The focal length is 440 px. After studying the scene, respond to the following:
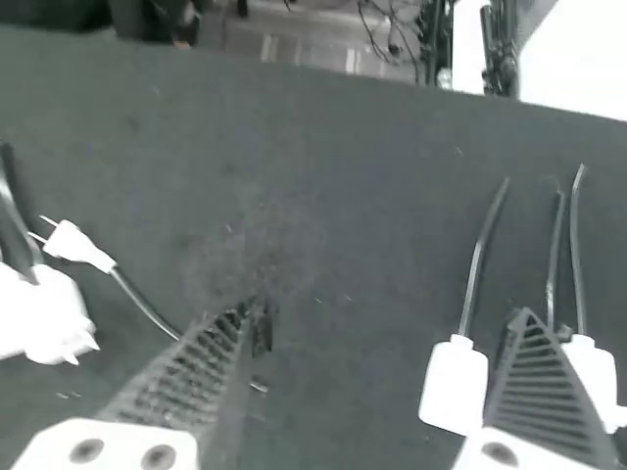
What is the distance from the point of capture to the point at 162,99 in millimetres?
329

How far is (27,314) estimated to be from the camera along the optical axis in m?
0.26

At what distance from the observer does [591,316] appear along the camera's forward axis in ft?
0.97

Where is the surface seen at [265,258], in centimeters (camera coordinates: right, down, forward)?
(-2.9, 2.1, 29.9)

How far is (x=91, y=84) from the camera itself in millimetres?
330

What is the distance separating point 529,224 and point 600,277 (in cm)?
5.7

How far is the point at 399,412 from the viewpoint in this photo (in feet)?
0.90

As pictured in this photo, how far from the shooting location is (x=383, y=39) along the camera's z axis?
1278 mm

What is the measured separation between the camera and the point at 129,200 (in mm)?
306

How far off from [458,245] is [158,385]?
255 mm

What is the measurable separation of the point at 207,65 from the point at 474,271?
0.806 ft

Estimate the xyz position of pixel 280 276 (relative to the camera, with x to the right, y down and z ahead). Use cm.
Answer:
(-1.8, 3.2, 29.6)

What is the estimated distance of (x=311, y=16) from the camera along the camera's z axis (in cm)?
129.7

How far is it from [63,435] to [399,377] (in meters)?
0.24

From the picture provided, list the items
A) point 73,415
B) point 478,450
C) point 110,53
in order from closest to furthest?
point 478,450 < point 73,415 < point 110,53

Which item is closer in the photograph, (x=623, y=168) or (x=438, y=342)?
(x=438, y=342)

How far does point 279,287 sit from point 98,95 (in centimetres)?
19.5

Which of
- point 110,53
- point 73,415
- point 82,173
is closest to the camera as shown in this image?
point 73,415

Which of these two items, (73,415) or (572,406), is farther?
(73,415)

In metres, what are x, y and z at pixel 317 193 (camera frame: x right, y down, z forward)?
(0.007, -0.025, 0.312)

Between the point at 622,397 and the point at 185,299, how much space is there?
0.29m

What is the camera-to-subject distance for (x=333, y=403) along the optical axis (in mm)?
275
